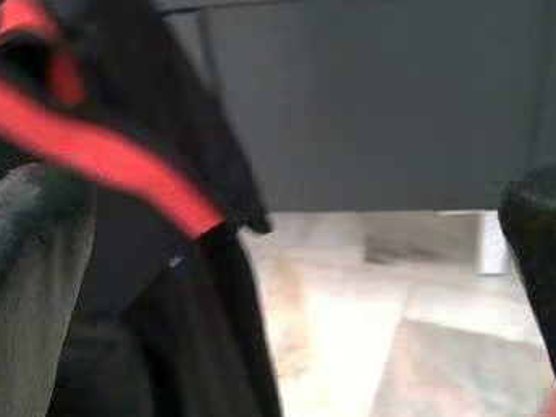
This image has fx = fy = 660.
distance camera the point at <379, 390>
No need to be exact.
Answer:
97 cm
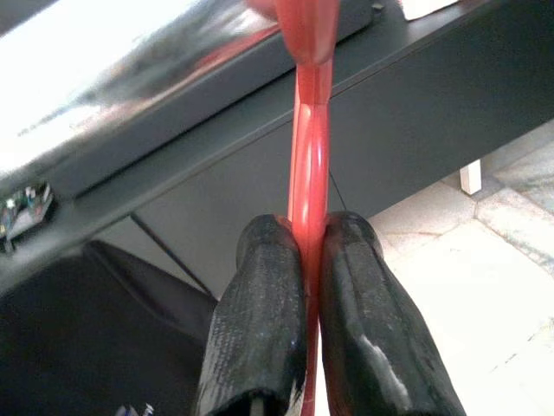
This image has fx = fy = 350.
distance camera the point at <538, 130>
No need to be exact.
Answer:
106 cm
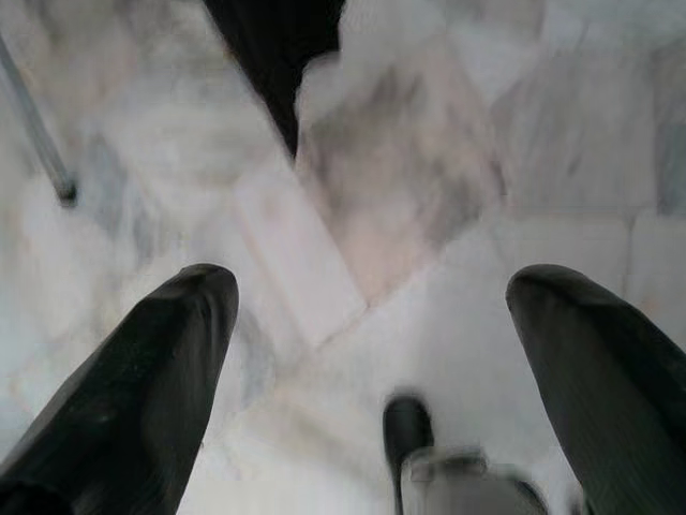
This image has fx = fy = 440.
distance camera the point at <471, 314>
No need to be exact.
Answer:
66 cm
